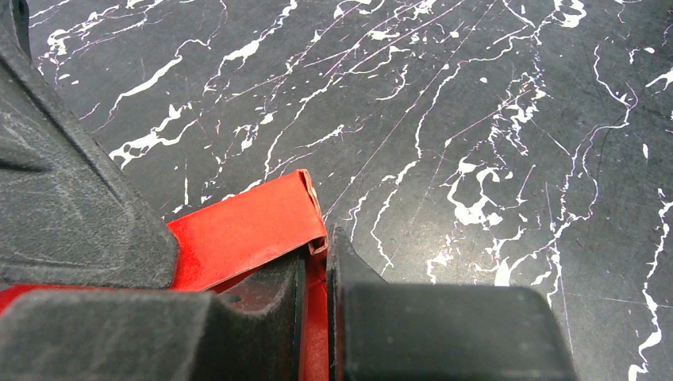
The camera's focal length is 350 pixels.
lateral correction for the box at (x=246, y=230) (cm; use signs: + is right)	-2
